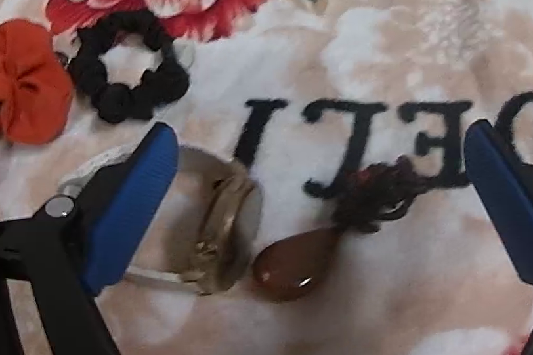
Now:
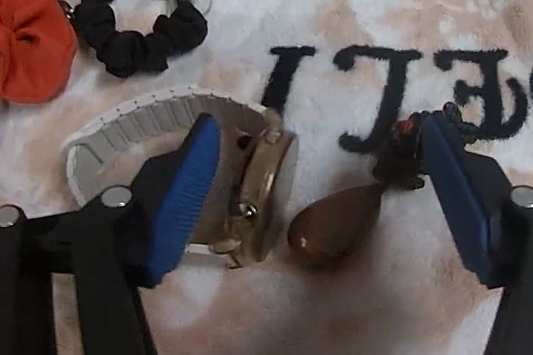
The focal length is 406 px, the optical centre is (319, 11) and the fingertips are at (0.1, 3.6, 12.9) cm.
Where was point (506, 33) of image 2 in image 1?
[472, 84]
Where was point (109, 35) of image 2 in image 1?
[101, 87]
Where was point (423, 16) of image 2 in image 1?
[392, 69]
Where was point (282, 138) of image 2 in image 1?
[243, 186]
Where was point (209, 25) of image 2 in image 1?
[191, 79]
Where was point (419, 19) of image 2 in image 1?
[387, 72]
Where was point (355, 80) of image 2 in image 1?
[321, 132]
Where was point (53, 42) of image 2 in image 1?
[52, 90]
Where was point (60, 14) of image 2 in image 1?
[57, 65]
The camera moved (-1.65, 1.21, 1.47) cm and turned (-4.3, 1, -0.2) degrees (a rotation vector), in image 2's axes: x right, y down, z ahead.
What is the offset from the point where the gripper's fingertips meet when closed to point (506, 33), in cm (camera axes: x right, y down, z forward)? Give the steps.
Match in image 1: (472, 84)
Lens distortion: too large to triangulate
Depth by eye ~ 18.5 cm
Right of the camera ~ 9.2 cm
Down from the camera ~ 1.1 cm
Offset = (right, down, depth) - fingertips = (9.2, 1.1, 18.5) - (0.1, 3.6, 12.9) = (9.1, -2.5, 5.6) cm
If I closed now, would that point be between the fingertips? no
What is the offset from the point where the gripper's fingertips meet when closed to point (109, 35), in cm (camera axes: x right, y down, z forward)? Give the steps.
Match in image 1: (101, 87)
Lens distortion: too large to triangulate
Depth by eye ~ 15.2 cm
Right of the camera ~ -8.7 cm
Down from the camera ~ 1.0 cm
Offset = (right, down, depth) - fingertips = (-8.7, 1.0, 15.2) - (0.1, 3.6, 12.9) = (-8.8, -2.6, 2.3) cm
If I closed now, would that point be between the fingertips? no
